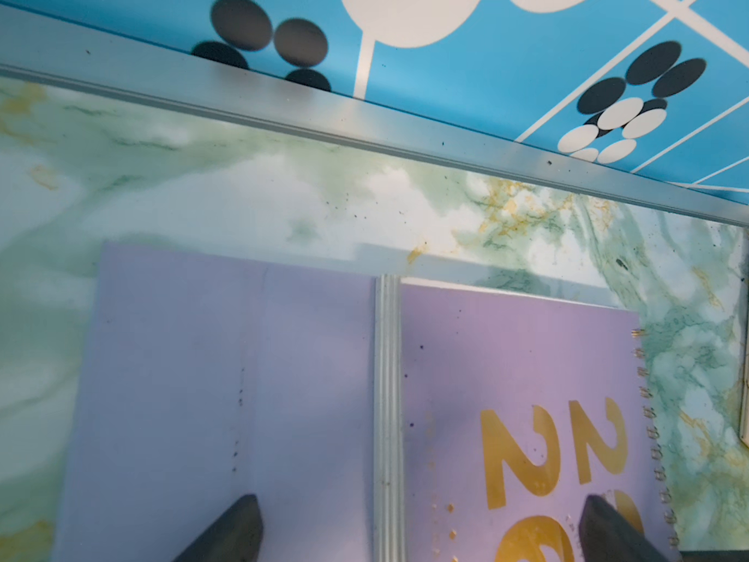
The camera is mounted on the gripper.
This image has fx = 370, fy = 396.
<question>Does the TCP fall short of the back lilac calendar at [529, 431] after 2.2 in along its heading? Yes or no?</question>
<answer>No</answer>
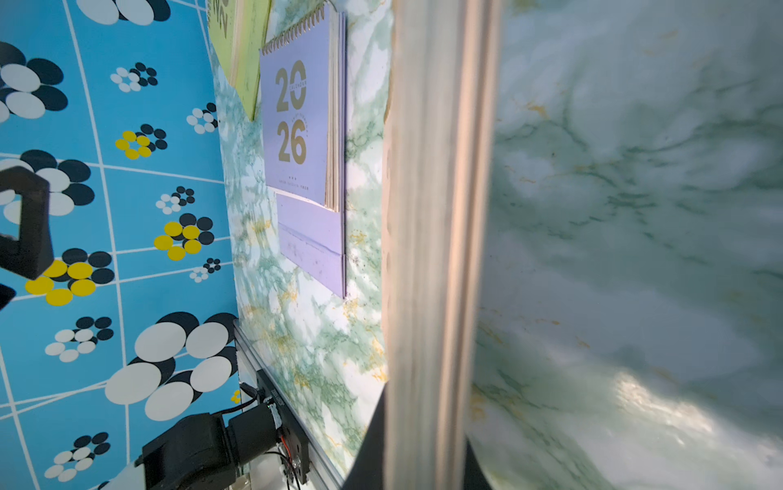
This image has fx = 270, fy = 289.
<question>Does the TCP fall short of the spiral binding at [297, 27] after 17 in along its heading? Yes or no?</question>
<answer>No</answer>
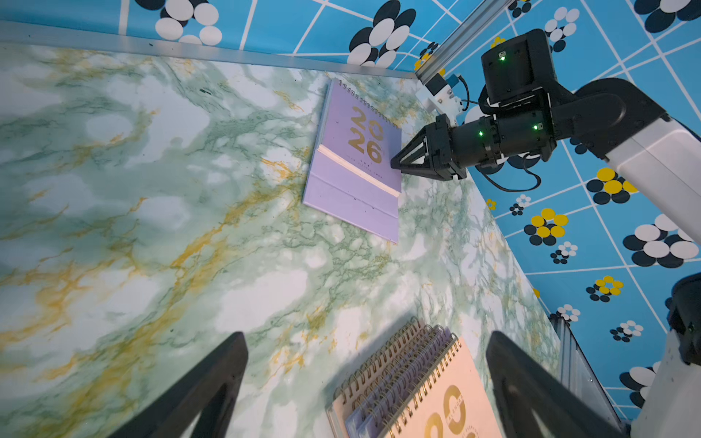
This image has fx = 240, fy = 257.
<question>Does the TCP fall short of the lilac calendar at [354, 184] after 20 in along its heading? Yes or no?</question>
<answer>No</answer>
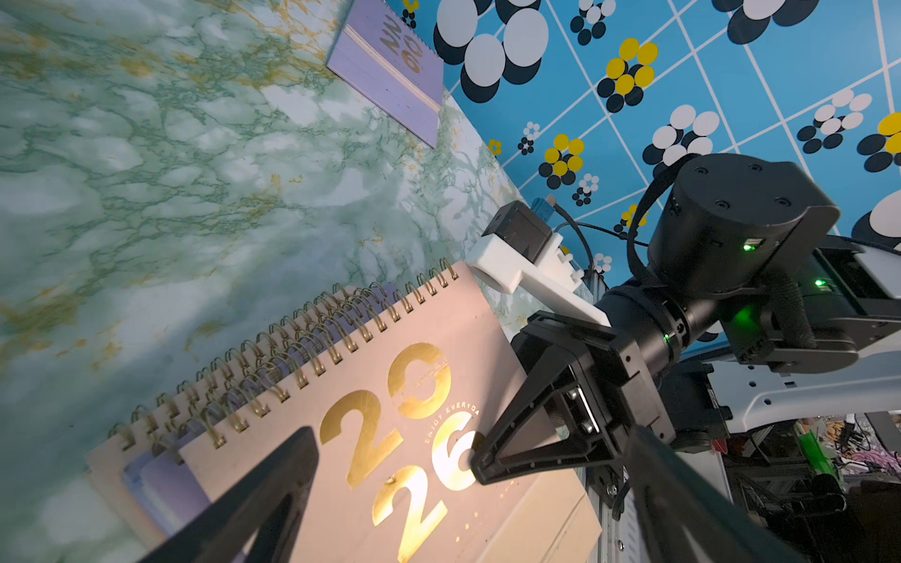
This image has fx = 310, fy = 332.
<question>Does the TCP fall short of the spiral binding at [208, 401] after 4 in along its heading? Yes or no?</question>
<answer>No</answer>
